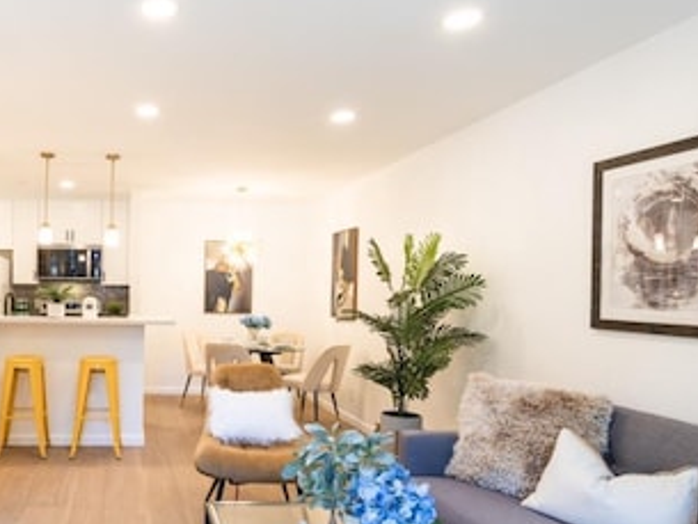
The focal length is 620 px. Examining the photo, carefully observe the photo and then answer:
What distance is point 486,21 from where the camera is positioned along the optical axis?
2.96m

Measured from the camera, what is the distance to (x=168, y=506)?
3504mm

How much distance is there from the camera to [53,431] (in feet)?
15.2

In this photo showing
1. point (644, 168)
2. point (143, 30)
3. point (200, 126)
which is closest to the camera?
point (143, 30)

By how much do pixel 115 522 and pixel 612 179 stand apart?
10.2ft

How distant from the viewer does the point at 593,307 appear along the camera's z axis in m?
3.49

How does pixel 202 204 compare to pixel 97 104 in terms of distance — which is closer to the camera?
pixel 97 104

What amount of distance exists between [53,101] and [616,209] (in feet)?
10.1

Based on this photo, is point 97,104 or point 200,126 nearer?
point 97,104

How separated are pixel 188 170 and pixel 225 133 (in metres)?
1.40

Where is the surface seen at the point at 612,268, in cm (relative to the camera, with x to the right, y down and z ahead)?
(120, 6, 342)

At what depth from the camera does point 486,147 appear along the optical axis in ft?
14.8

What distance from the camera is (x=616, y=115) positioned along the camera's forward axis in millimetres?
3487

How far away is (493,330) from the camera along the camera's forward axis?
430 centimetres

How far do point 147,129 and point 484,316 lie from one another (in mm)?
2631

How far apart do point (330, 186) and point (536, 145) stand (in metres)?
3.22

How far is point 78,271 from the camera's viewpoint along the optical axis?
7288 mm

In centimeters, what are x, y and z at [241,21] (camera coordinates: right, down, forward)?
(-48, -102, 273)

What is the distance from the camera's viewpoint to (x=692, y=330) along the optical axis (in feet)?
9.82

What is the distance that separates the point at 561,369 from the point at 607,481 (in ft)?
3.96

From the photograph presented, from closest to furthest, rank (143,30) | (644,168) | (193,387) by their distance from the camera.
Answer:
1. (143,30)
2. (644,168)
3. (193,387)

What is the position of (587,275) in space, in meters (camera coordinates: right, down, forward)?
(1.16, 0.09, 3.61)

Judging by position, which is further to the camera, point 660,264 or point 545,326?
point 545,326
